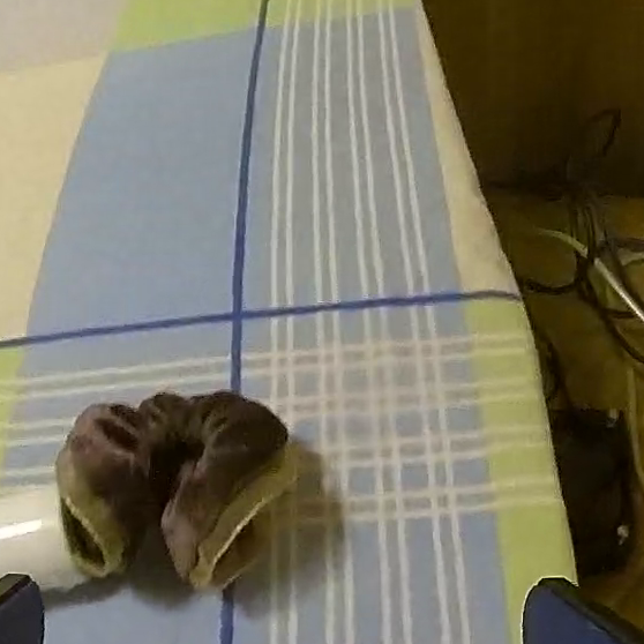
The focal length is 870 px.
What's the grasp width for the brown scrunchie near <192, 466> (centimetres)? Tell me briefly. Just about 5.6 centimeters.
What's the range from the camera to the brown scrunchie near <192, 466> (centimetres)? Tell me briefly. About 21.5 centimeters from the camera.
